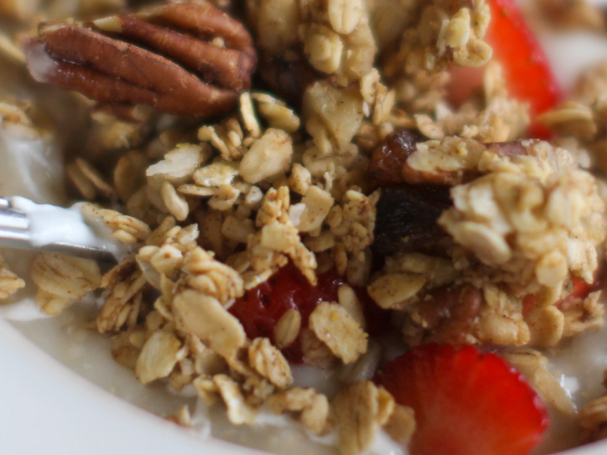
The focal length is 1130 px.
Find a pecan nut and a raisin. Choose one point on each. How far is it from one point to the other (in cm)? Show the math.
Pecan nut: pixel (149, 59), depth ≈ 12.1 cm
Raisin: pixel (409, 218), depth ≈ 11.8 cm
Gap across the image ≈ 3.2 cm
Depth gap = 12.1 − 11.8 = 0.3 cm
Straight-line distance = √(gap across the image² + depth gap²) = √(3.2² + 0.3²) = 3.2 cm
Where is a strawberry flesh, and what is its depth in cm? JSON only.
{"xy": [507, 51], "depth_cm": 13.7}
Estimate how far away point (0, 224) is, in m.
0.116
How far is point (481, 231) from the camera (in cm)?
11.1
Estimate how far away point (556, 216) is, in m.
0.110
